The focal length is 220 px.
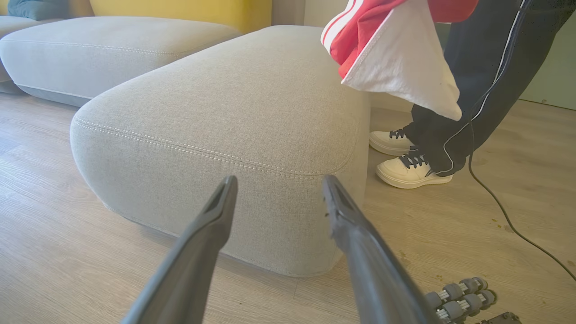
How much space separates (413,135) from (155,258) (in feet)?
2.954

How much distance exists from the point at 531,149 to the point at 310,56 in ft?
3.885

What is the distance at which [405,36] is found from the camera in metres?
0.185

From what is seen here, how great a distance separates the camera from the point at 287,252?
0.354 meters

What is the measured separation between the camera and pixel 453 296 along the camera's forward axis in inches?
12.06

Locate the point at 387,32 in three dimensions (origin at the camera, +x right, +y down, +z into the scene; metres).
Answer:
(0.084, -0.103, 0.182)

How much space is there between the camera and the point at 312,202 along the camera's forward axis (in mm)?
302

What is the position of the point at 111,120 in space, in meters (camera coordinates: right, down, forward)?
(-0.299, -0.060, 0.373)

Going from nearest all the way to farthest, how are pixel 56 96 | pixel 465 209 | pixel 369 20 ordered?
pixel 369 20 < pixel 465 209 < pixel 56 96

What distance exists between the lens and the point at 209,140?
0.326 metres

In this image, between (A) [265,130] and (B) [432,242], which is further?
(B) [432,242]

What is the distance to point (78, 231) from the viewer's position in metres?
0.579

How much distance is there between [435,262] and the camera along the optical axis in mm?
557

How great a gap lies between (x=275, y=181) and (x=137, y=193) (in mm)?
276

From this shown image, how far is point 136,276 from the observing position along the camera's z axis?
0.499 metres

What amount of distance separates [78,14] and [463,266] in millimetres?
2215

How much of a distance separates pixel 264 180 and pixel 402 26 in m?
0.225

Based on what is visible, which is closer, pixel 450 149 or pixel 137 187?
pixel 137 187

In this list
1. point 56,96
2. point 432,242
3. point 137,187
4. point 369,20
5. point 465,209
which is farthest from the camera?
point 56,96

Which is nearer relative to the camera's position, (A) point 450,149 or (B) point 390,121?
(A) point 450,149

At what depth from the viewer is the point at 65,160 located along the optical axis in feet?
2.612

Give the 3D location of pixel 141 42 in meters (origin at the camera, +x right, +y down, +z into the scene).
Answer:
(-0.517, -0.406, 0.777)

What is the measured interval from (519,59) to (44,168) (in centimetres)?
142.9
